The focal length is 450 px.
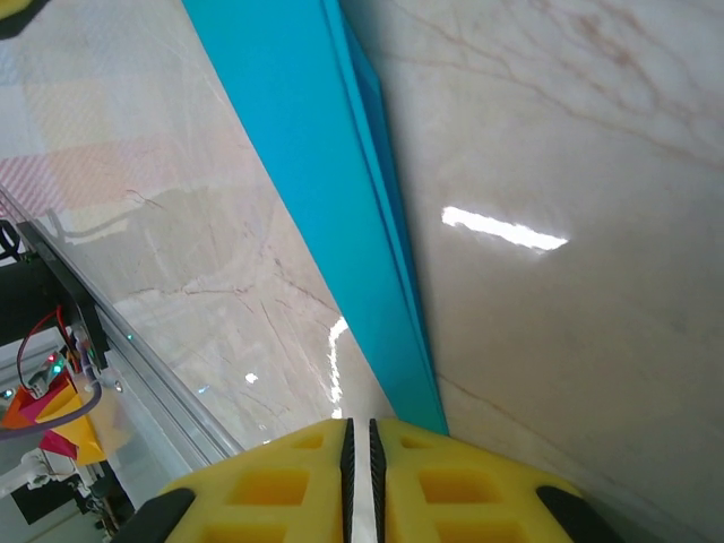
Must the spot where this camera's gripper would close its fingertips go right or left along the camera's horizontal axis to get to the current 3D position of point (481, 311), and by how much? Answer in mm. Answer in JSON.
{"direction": "right", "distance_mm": 17}

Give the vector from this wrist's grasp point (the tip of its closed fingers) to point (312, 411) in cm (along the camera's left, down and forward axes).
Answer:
(1.3, 0.1, 2.5)

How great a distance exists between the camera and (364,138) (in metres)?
0.065

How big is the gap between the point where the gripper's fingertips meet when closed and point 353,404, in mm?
10

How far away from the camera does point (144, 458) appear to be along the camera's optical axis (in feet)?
1.423

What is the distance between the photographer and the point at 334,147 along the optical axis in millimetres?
71

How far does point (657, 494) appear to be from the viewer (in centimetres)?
5.5

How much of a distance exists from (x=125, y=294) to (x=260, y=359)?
0.457 ft

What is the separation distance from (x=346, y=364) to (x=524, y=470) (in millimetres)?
42

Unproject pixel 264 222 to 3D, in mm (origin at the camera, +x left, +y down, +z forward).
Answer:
(21, -11, 100)

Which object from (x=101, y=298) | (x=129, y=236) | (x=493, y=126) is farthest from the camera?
(x=101, y=298)

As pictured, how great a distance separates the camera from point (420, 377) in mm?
77

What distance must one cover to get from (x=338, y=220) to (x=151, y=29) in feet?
0.242

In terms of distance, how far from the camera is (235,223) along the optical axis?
0.110 meters

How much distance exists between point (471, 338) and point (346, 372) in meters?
0.038

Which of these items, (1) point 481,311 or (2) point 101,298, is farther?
(2) point 101,298

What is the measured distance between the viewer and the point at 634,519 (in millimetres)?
58

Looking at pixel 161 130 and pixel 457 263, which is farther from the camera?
pixel 161 130

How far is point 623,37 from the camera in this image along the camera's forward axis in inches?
1.60

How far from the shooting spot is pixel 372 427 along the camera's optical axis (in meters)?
0.083

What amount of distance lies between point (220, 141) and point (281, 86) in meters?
0.033

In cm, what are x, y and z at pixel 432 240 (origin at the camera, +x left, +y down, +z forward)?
(-1.1, -0.5, 6.6)

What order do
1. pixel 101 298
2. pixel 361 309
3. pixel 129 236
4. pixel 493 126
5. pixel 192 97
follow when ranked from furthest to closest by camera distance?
pixel 101 298 > pixel 129 236 > pixel 192 97 > pixel 361 309 > pixel 493 126

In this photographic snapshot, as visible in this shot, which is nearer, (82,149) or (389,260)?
(389,260)

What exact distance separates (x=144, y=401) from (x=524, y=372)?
311mm

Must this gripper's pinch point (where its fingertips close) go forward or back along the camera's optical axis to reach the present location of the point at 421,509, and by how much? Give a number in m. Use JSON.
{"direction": "back", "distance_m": 0.035}

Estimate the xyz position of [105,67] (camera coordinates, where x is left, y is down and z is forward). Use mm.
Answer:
(78, -64, 136)
